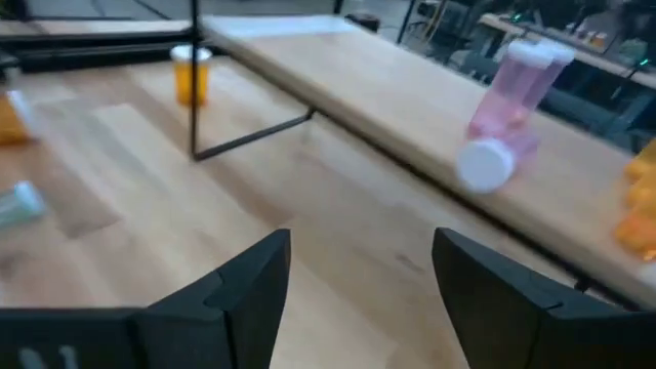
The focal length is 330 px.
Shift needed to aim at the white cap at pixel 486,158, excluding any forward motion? That's 2.7 inches right and 0.4 inches up.
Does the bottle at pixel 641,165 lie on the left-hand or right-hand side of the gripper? Pretty sure it's right.
